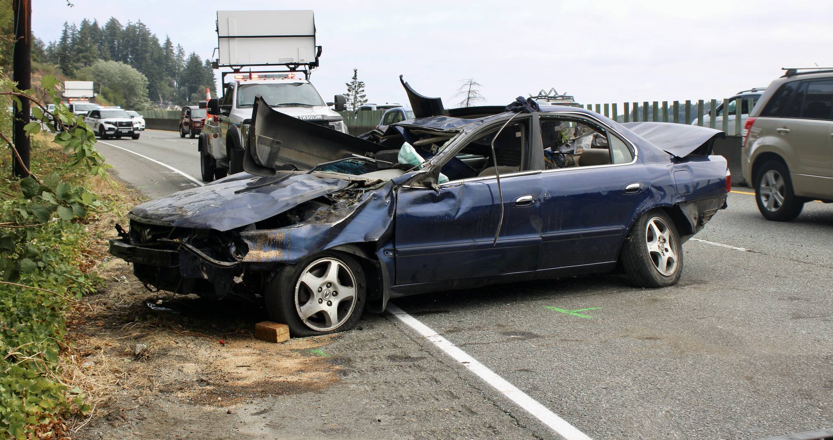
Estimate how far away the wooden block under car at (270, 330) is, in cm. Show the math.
Edge pixels: (255, 328), (289, 335)
Real size ≈ 24.2 cm
Apparent size = √((289 - 255)² + (335 - 328)²) = 35 px
Focal length ≈ 770 px
Distance = focal length × real size / apparent size = 770 × 24.2 / 35 = 532.4 cm
